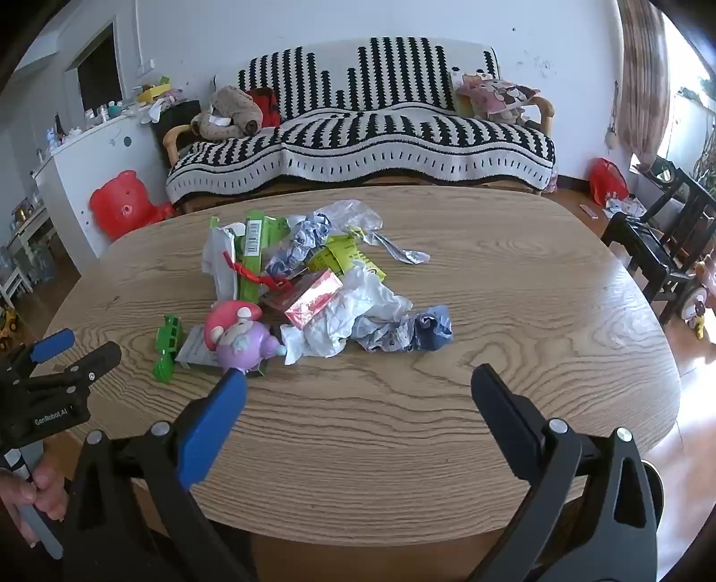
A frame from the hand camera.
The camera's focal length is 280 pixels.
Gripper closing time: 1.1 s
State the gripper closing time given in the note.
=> The gripper closing time is 1.1 s.
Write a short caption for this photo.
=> Cluttered pile on a wooden table
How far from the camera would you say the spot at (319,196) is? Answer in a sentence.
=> The range from the camera to the spot at (319,196) is 19.7 in.
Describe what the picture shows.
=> A robot or hand-held gripper reaches over an oval wooden table holding a pile of crumpled wrappers, packets and small toys, with a patterned sofa against the wall behind.
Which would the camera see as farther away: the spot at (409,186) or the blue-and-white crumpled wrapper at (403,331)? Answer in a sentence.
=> Between the spot at (409,186) and the blue-and-white crumpled wrapper at (403,331), the more distant from the lens is the spot at (409,186).
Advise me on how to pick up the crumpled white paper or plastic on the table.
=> Pinch it gently and lift slowly so it doesn't tear or drag other items along.
